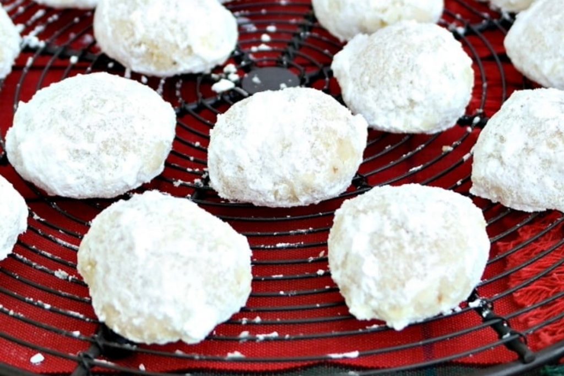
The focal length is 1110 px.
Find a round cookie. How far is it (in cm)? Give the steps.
Pixel: (164, 268)
Endpoints: (79, 250), (250, 287)
Span in the image = sqrt((250 - 79)^2 + (287 - 250)^2) = 175 px
Real span ≈ 3.9 cm
Depth = focal length * real span / span in the image = 1110 * 3.9 / 175 = 24.7 cm
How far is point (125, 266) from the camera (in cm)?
24.5
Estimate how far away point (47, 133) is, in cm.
28.0
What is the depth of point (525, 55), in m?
0.315
